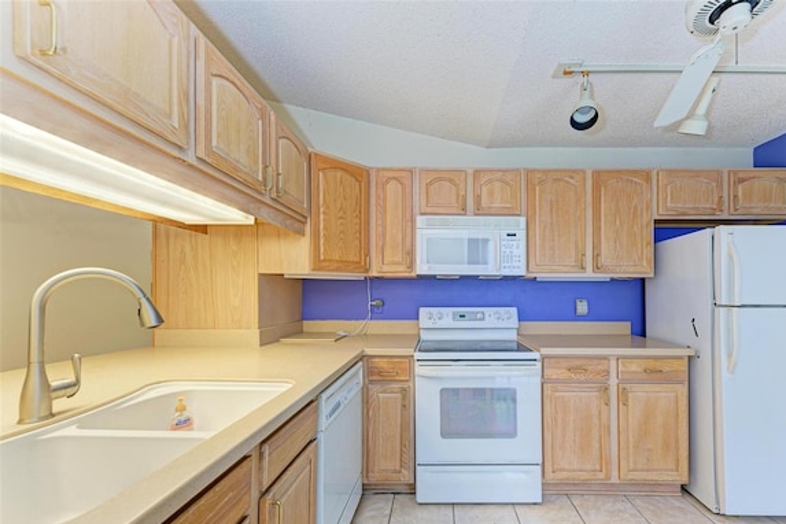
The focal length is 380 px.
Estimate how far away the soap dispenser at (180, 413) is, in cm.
115.1
